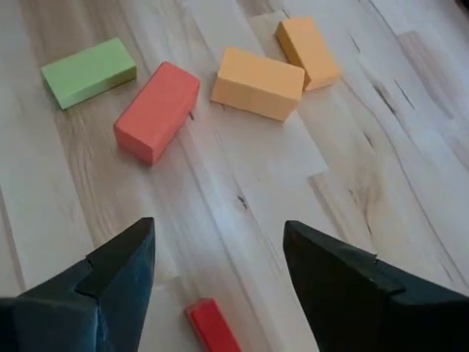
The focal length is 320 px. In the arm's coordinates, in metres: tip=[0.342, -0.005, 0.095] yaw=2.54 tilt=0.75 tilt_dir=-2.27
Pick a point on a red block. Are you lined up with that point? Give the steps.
Red block: pixel (204, 314)
Where the gripper would land if lowered straight down: (196, 266)
Error right in the image ≈ 0.002 m
Error up in the image ≈ -0.028 m
Image right, in the arm's axes = (cos(yaw), sin(yaw)) = (cos(2.54), sin(2.54)) = (-0.824, 0.566)
Image up, in the arm's axes = (-sin(yaw), cos(yaw)) = (-0.566, -0.824)
Move = error right · image right + error up · image up = 0.002 · (-0.824, 0.566) + (-0.028) · (-0.566, -0.824) = (0.014, 0.024) m
New position = tip + move = (0.342, -0.005) + (0.014, 0.024) = (0.356, 0.019) m
Distance to move = √(0.014² + 0.024²) = 0.028 m
Lined up (within 0.02 m)? 0.028 ≥ 0.02, so no
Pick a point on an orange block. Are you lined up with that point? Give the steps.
Orange block: pixel (148, 123)
Where the gripper would land if lowered straight down: (196, 266)
Error right in the image ≈ -0.034 m
Error up in the image ≈ 0.081 m
Image right, in the arm's axes = (cos(yaw), sin(yaw)) = (cos(2.54), sin(2.54)) = (-0.824, 0.566)
Image up, in the arm's axes = (-sin(yaw), cos(yaw)) = (-0.566, -0.824)
Move = error right · image right + error up · image up = -0.034 · (-0.824, 0.566) + 0.081 · (-0.566, -0.824) = (-0.018, -0.086) m
New position = tip + move = (0.342, -0.005) + (-0.018, -0.086) = (0.324, -0.091) m
Distance to move = √((-0.018)² + (-0.086)²) = 0.088 m
Lined up (within 0.02 m)? 0.088 ≥ 0.02, so no
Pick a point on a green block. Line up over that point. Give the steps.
Green block: pixel (92, 71)
Where the gripper would land if lowered straight down: (196, 266)
Error right in the image ≈ -0.076 m
Error up in the image ≈ 0.128 m
Image right, in the arm's axes = (cos(yaw), sin(yaw)) = (cos(2.54), sin(2.54)) = (-0.824, 0.566)
Image up, in the arm's axes = (-sin(yaw), cos(yaw)) = (-0.566, -0.824)
Move = error right · image right + error up · image up = -0.076 · (-0.824, 0.566) + 0.128 · (-0.566, -0.824) = (-0.010, -0.148) m
New position = tip + move = (0.342, -0.005) + (-0.010, -0.148) = (0.332, -0.153) m
Distance to move = √((-0.010)² + (-0.148)²) = 0.148 m
Lined up to begin with (within 0.02 m)? 0.148 ≥ 0.02, so no
